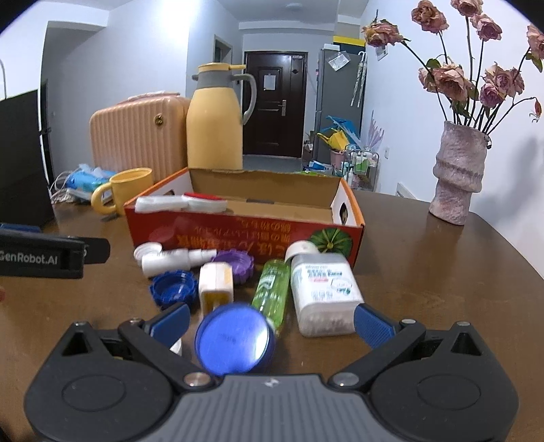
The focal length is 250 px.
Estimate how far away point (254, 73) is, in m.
3.819
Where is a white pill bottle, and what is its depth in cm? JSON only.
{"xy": [327, 296], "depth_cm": 22.1}
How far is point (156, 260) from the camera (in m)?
0.284
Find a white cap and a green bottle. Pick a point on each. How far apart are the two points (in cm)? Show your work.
White cap: pixel (148, 247), depth ≈ 32.5 cm
Green bottle: pixel (271, 293), depth ≈ 23.7 cm
Gap in the image plane ≈ 17.8 cm
Depth gap = 32.5 - 23.7 = 8.8 cm
Straight-line distance = √(gap in the image plane² + depth gap²) = √(17.8² + 8.8²) = 19.9 cm
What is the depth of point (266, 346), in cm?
18.1
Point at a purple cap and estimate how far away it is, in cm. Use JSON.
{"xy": [240, 261], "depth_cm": 30.0}
